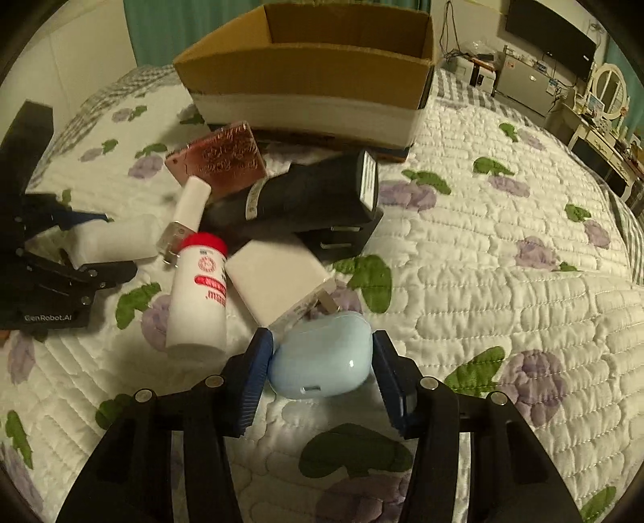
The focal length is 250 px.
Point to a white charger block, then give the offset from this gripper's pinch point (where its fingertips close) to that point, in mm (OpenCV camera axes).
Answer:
(278, 278), offset (-25, -32, 5)

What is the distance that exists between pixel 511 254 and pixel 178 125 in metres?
0.383

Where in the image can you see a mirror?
(608, 87)

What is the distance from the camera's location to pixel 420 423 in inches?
2.37

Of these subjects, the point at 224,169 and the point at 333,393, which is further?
the point at 224,169

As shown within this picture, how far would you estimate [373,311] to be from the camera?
0.444 feet

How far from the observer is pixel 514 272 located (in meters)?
0.122

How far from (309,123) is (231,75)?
80 mm

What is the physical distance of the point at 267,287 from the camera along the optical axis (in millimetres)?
134

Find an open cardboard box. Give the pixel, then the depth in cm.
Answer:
(306, 73), 13.3 cm

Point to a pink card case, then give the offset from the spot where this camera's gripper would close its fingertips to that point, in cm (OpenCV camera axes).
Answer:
[221,159], offset (-7.7, -12.0, 3.5)

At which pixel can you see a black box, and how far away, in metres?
(318, 193), 0.113 metres

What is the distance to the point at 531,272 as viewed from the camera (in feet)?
0.383

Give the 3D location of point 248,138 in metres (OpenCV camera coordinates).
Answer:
(-0.053, -0.096, 0.158)

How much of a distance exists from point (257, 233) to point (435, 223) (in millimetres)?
120

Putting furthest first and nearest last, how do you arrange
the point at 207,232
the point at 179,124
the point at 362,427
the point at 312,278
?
the point at 179,124 > the point at 207,232 > the point at 312,278 > the point at 362,427

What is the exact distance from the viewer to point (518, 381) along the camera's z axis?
3.61 inches

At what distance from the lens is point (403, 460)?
87mm

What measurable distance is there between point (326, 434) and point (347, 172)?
126 mm

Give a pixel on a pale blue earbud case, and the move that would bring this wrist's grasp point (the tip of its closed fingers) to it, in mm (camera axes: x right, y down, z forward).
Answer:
[322,358], offset (-1, -2, -36)

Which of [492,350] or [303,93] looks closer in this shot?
[492,350]

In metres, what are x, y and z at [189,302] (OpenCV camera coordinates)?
(-0.070, 0.018, 0.119)

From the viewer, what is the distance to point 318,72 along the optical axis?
13.2cm
